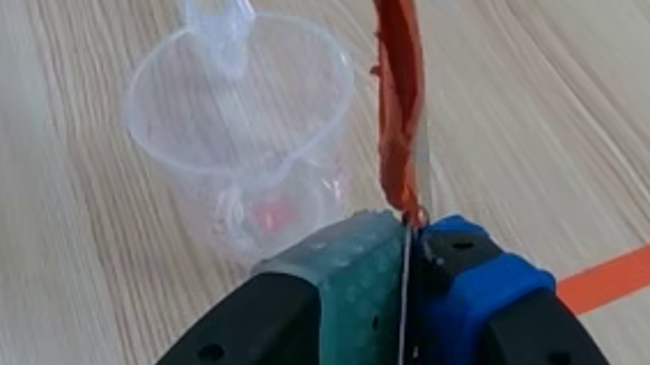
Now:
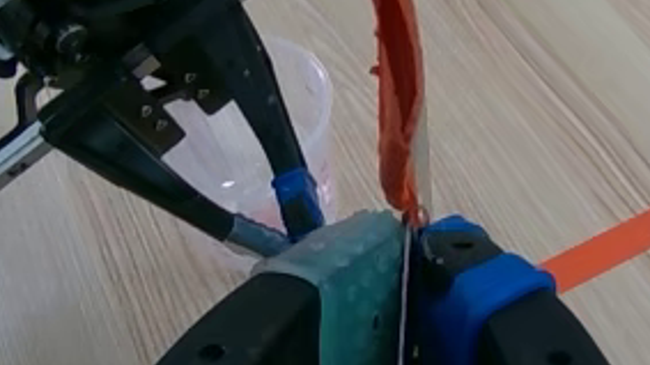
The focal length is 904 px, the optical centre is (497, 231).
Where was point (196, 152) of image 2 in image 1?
[204, 138]
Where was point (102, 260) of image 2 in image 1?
[94, 243]
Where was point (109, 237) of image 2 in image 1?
[103, 219]
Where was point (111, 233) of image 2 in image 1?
[106, 215]
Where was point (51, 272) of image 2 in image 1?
[39, 251]
